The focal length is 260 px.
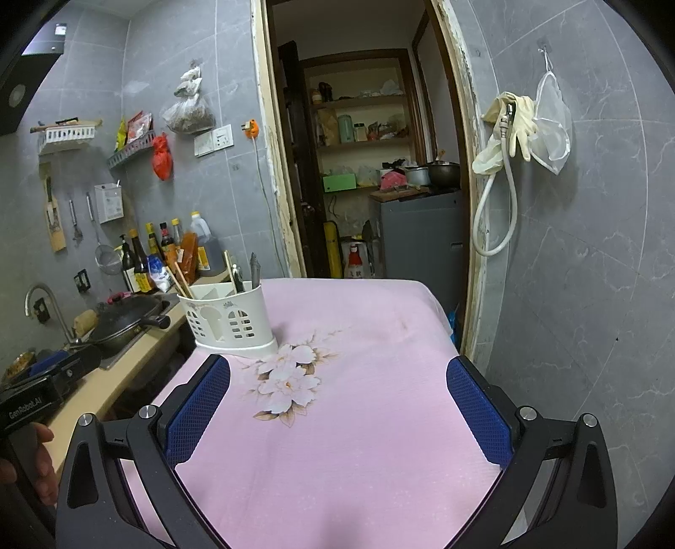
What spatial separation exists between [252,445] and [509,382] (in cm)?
101.9

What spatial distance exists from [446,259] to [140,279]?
1.442m

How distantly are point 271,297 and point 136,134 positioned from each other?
910 millimetres

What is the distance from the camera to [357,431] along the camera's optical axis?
0.274 meters

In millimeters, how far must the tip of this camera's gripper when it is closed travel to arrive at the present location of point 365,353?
305

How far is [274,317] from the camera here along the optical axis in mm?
558

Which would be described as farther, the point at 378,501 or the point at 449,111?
the point at 449,111

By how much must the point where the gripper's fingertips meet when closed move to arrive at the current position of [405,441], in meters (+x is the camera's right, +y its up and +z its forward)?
(0.079, -0.146, 0.119)

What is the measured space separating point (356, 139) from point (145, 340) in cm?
199.3

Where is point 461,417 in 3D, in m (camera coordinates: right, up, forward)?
(0.154, -0.165, 0.258)

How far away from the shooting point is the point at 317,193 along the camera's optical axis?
1.683 m

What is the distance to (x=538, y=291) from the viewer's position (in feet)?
2.117

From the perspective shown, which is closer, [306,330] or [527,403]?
[306,330]

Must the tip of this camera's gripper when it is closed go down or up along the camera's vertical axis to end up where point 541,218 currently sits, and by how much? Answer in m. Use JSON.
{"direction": "up", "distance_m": 0.229}

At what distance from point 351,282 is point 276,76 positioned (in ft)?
2.731

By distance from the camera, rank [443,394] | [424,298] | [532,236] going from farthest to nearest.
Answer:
1. [532,236]
2. [424,298]
3. [443,394]

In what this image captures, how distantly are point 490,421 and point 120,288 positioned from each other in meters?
1.264

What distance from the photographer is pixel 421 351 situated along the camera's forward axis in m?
0.390

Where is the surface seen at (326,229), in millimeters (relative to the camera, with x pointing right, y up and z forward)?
(-62, 384, 1879)

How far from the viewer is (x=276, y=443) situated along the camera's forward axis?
26.8 cm

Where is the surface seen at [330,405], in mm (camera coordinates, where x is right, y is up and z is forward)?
(-7, -166, 322)

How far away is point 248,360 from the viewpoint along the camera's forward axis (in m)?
0.438

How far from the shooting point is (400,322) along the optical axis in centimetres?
48.4

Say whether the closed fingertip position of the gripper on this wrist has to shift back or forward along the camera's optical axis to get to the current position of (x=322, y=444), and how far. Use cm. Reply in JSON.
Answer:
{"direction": "forward", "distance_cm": 13.3}

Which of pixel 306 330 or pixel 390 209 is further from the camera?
pixel 390 209

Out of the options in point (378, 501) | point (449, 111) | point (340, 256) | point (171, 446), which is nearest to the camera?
point (171, 446)

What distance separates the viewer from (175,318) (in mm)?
629
